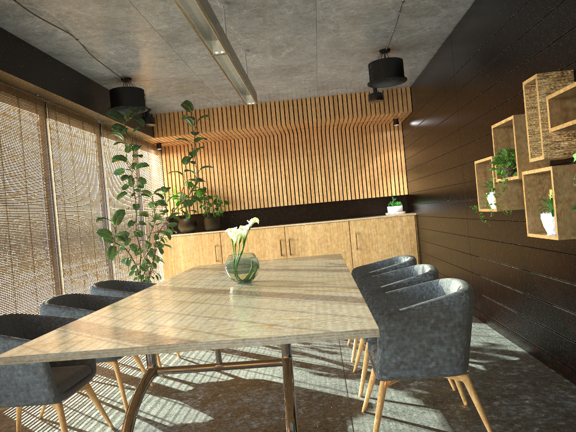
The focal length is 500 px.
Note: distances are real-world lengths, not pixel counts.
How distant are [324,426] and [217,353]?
1001mm

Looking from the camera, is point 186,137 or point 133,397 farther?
point 186,137

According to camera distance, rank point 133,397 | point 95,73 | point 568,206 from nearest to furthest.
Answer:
1. point 133,397
2. point 568,206
3. point 95,73

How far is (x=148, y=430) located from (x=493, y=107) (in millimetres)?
4210

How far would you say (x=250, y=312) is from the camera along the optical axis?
290 centimetres

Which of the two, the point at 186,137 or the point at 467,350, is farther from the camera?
the point at 186,137

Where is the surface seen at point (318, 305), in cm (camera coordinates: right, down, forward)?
(18, 52, 293)

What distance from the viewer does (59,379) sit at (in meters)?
3.32

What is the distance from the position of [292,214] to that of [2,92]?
20.0 ft

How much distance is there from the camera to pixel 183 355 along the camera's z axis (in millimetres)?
5585

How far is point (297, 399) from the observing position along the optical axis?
3.97 metres

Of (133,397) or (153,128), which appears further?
(153,128)

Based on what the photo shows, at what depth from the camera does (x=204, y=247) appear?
954 cm

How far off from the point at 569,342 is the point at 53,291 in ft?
17.0

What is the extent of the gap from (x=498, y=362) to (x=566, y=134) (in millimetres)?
2116

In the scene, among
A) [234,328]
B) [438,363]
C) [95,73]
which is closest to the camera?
[234,328]

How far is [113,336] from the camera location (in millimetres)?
2592

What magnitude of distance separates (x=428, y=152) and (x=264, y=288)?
492cm

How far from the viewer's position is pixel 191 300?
3553mm

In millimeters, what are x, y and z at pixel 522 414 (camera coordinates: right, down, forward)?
(1563, 1326, 3327)

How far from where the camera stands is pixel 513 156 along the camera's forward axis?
4.15 meters

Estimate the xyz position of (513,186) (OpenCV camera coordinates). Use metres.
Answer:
(1.98, -0.26, 4.37)

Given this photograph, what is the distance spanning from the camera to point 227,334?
2.40 metres
